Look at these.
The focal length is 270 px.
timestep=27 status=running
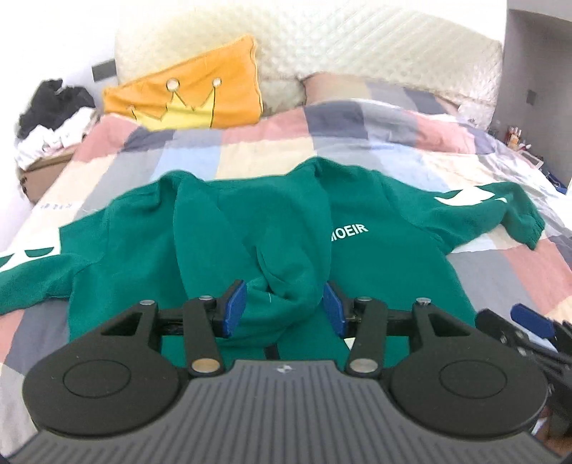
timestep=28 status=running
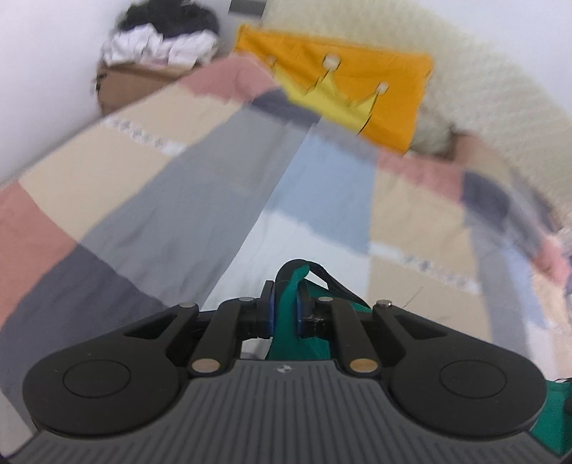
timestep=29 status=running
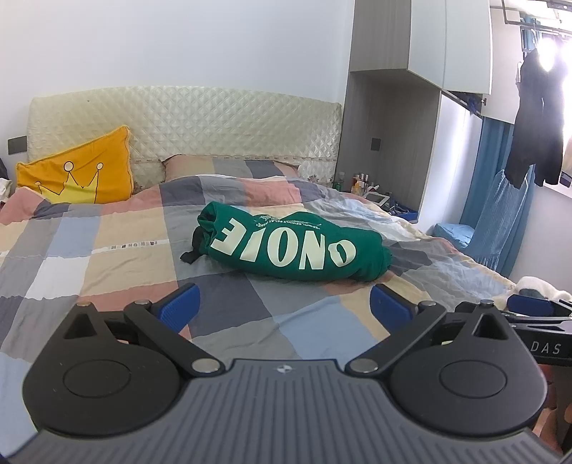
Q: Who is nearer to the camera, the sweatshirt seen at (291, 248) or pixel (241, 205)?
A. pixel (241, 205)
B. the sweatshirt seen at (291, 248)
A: B
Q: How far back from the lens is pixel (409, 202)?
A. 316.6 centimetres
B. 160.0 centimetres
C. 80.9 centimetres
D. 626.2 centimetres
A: B
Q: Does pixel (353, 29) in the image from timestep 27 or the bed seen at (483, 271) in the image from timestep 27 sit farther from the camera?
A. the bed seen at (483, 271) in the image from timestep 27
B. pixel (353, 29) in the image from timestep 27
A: B
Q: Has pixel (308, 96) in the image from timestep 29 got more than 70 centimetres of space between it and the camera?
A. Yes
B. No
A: A
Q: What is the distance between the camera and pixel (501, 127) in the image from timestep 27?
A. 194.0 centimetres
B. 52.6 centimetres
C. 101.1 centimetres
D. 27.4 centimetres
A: C
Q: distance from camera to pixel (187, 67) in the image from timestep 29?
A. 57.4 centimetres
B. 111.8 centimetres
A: B
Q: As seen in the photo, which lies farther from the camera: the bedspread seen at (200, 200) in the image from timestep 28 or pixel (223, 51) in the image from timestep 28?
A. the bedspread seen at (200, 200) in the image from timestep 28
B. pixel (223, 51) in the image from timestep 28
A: B
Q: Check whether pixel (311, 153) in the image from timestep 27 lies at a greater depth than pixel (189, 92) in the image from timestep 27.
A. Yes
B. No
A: B
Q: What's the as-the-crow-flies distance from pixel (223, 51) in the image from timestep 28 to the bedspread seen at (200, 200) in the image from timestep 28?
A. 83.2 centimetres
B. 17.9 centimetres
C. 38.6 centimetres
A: A
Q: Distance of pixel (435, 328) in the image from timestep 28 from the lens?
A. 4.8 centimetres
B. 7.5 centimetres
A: B
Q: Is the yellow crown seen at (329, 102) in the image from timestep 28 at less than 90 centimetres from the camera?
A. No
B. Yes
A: B
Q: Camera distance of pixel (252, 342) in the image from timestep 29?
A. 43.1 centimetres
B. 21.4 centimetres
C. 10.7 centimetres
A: A
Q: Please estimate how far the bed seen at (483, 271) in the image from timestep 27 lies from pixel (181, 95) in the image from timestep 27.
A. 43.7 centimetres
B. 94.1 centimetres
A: B
